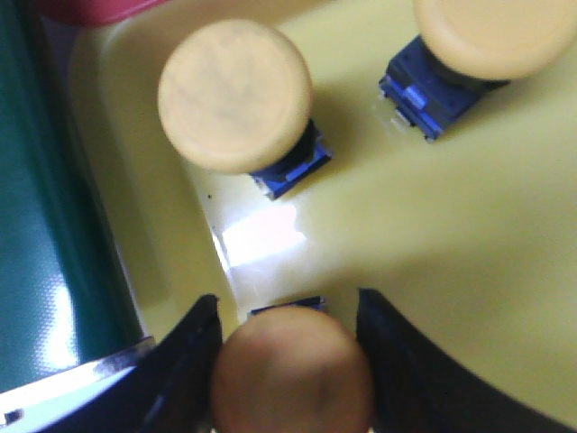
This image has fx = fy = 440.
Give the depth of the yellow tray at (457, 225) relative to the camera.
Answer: 6.8 inches
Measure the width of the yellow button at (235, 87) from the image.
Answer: 1.5 inches
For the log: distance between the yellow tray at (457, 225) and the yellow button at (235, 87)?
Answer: 4.3 inches
